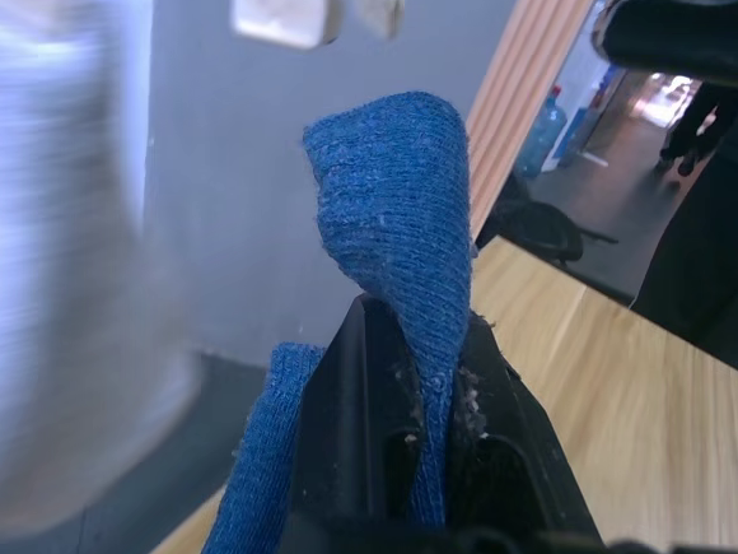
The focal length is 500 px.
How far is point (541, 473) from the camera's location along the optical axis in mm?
61

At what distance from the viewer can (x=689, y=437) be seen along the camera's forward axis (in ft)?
1.25

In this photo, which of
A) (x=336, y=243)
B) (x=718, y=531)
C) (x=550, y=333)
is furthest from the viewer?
(x=550, y=333)

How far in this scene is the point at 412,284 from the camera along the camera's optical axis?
71mm

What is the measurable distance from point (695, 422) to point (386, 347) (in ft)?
1.41

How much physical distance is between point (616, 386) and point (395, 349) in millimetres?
406

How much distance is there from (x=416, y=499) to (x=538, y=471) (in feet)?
0.05

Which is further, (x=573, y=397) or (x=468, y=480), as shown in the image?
(x=573, y=397)

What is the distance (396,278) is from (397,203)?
0.01 meters

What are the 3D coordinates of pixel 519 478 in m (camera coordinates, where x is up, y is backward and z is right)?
(-0.024, -0.061, 0.018)

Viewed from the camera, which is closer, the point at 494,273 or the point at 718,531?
the point at 718,531

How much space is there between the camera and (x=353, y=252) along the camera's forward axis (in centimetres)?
7.7

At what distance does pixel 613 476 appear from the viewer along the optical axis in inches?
13.11

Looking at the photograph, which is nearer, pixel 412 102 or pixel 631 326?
pixel 412 102

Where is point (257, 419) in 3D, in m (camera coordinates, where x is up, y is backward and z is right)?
(-0.024, -0.085, -0.019)

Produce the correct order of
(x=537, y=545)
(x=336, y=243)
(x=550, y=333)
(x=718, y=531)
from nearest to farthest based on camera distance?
(x=537, y=545) < (x=336, y=243) < (x=718, y=531) < (x=550, y=333)

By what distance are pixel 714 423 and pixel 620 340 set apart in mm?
98

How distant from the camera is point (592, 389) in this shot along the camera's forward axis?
1.318 ft

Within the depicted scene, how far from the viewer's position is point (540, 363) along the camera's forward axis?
417mm

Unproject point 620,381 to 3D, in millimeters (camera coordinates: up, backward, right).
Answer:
(-87, -418, 210)

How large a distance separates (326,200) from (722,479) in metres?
0.40

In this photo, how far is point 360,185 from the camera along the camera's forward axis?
7.6 cm

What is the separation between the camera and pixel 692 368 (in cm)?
45.6
